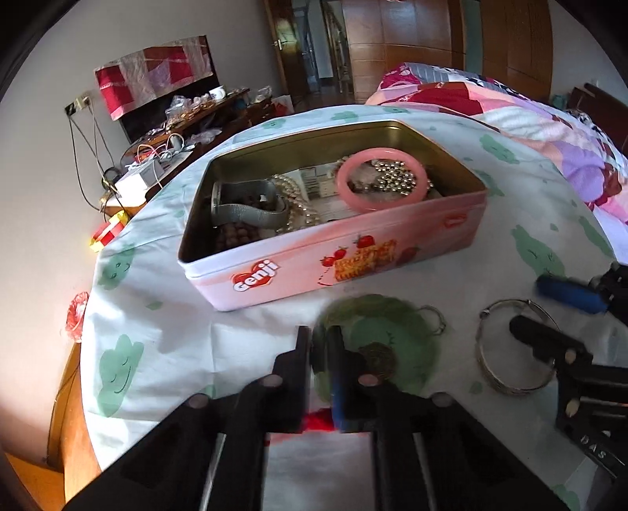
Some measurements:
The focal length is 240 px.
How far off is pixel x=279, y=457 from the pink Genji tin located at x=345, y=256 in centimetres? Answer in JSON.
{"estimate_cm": 11}
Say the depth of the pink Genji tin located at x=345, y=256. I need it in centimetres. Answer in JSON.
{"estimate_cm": 13}
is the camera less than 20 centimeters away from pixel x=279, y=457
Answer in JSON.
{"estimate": true}
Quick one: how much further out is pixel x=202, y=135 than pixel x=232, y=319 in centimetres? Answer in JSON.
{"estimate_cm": 94}
